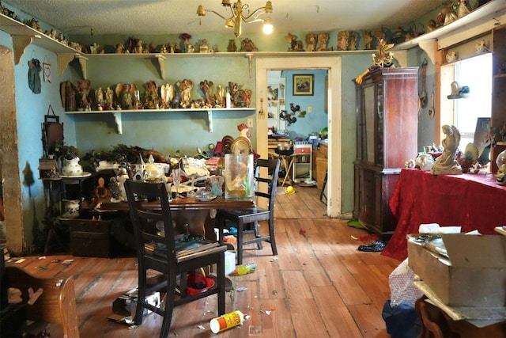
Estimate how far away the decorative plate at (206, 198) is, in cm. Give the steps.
Edges: (197, 198), (216, 197)
Actual size ≈ 13.2 cm
Size in the image = sqrt((216 - 197)^2 + (198 - 197)^2) = 19 px
Focal length ≈ 430 px
Depth = focal length * actual size / size in the image = 430 * 13.2 / 19 = 298.7 cm
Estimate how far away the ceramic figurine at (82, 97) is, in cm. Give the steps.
Edges: (83, 79), (83, 110)
Actual size ≈ 36.5 cm
Size in the image = 110 - 79 = 31 px
Depth = focal length * actual size / size in the image = 430 * 36.5 / 31 = 506.3 cm
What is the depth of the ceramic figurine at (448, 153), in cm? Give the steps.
Edges: (445, 124), (446, 174)
Actual size ≈ 38.9 cm
Size in the image = sqrt((446 - 445)^2 + (174 - 124)^2) = 50 px
Depth = focal length * actual size / size in the image = 430 * 38.9 / 50 = 334.5 cm
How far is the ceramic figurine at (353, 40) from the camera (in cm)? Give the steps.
Edges: (354, 31), (352, 50)
Actual size ≈ 23.3 cm
Size in the image = sqrt((354 - 352)^2 + (50 - 31)^2) = 19 px
Depth = focal length * actual size / size in the image = 430 * 23.3 / 19 = 527.3 cm
